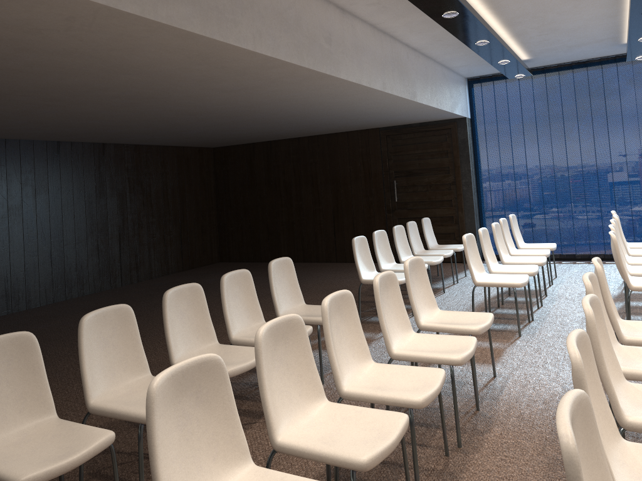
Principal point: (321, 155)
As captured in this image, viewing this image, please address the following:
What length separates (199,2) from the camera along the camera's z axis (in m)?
3.41

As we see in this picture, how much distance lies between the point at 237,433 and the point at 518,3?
192 inches

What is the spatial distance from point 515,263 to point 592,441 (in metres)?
4.93

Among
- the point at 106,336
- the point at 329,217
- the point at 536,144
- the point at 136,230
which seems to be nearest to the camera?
the point at 106,336

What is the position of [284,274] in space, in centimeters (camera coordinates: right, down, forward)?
(-31, 100, 463)

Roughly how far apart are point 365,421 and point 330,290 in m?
5.44

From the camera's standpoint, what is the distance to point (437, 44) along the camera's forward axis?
6.96 metres

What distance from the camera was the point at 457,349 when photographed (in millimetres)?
3251

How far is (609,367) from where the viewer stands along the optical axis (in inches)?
97.6

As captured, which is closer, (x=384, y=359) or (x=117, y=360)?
(x=117, y=360)

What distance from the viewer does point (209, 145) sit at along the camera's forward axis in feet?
37.0

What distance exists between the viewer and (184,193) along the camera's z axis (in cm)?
1095

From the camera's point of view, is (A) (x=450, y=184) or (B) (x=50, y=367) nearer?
(B) (x=50, y=367)

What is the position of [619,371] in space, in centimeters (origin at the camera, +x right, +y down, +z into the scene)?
(137, 99, 252)

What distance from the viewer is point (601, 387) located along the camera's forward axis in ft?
6.61

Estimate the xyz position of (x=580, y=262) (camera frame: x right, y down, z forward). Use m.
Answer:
(4.05, 1.66, 8.59)

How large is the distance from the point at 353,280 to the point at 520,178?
3.25 metres

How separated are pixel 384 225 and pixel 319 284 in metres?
2.14

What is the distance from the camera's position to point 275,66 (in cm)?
443

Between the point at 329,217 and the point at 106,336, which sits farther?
the point at 329,217

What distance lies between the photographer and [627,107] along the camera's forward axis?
8.34 meters

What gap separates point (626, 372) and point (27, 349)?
9.45ft

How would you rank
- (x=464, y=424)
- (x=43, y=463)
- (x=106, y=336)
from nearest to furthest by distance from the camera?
(x=43, y=463), (x=106, y=336), (x=464, y=424)
